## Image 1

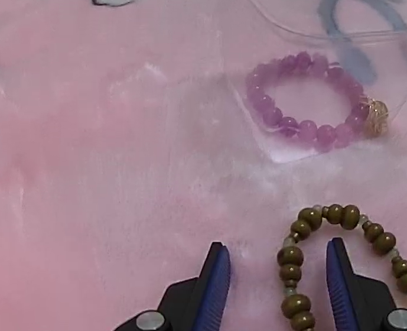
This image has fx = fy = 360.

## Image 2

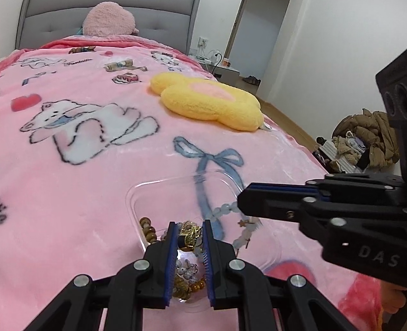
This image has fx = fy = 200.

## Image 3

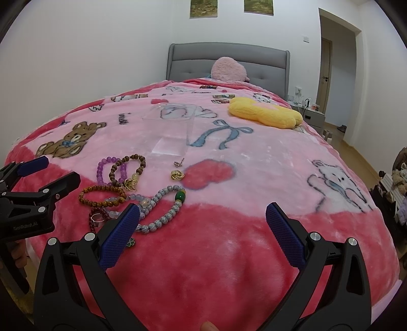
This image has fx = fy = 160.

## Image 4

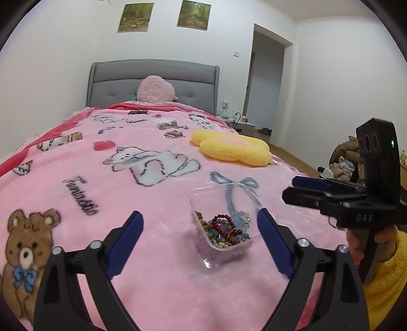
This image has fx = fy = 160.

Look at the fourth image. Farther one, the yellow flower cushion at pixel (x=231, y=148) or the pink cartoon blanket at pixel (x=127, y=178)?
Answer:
yellow flower cushion
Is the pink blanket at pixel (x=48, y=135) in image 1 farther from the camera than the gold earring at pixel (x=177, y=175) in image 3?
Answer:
No.
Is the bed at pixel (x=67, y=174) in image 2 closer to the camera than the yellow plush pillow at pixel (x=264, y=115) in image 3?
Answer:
Yes.
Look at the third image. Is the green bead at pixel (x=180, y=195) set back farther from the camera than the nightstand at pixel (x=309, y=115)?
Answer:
No.
